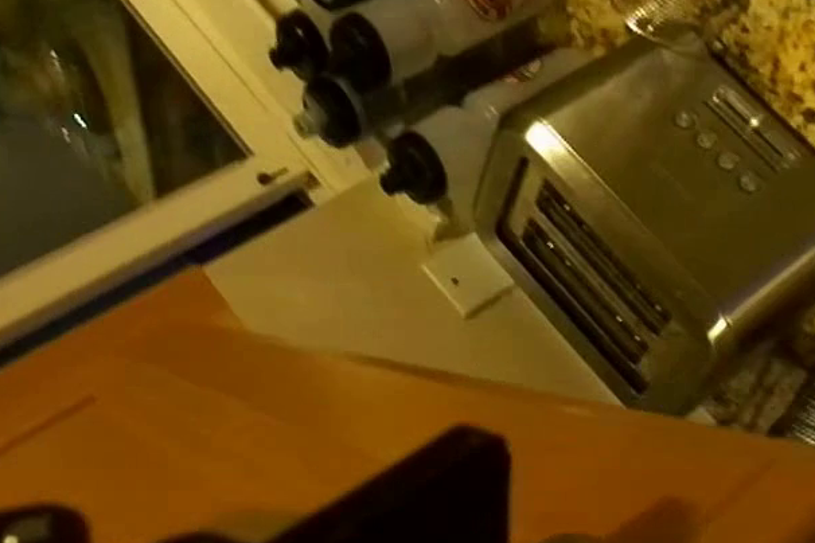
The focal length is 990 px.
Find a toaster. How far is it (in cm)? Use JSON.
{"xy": [670, 222], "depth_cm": 70.6}
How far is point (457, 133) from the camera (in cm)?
85.2
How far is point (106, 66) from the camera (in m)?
1.118
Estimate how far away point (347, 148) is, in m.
0.960
